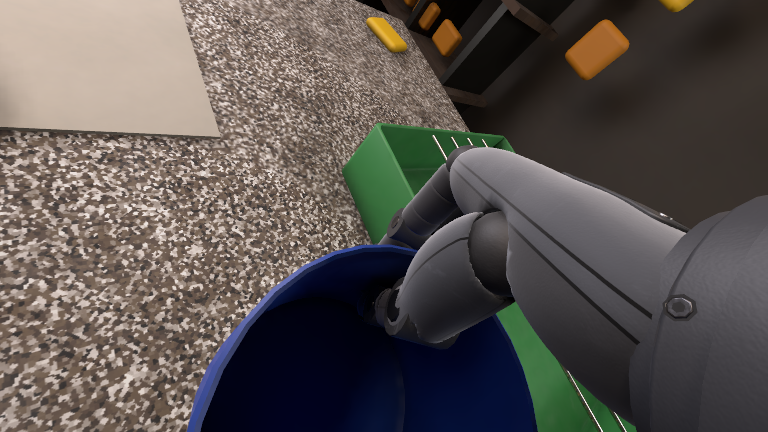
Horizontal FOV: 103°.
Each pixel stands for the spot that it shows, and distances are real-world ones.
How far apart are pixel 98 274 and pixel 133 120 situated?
0.690 feet

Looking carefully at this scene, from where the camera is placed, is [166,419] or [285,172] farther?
[285,172]

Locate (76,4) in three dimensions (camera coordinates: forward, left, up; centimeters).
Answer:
(44.5, 44.2, 30.4)

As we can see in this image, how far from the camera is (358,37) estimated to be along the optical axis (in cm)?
88.3

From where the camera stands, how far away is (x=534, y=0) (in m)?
1.166

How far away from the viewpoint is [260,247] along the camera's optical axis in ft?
1.388

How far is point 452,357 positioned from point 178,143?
45.6 centimetres

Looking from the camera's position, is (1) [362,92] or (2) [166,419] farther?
(1) [362,92]

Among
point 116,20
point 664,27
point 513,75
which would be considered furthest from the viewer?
point 513,75

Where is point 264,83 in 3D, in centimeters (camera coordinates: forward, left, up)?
(58.4, 22.5, 25.0)

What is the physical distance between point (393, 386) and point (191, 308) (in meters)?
0.268

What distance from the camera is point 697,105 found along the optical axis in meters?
1.127

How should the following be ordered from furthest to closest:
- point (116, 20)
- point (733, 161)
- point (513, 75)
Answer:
point (513, 75)
point (733, 161)
point (116, 20)

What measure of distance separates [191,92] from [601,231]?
1.877ft

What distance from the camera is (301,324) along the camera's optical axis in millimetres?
182

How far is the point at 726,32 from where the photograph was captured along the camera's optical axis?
1057mm

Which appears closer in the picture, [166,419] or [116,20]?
[166,419]

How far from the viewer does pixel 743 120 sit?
1.052 m

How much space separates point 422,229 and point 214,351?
311 mm

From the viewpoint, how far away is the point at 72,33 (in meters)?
0.421

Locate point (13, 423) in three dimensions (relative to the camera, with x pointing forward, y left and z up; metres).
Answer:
(0.244, 0.292, -0.163)

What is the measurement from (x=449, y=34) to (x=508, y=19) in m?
0.291

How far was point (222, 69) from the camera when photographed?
21.42 inches
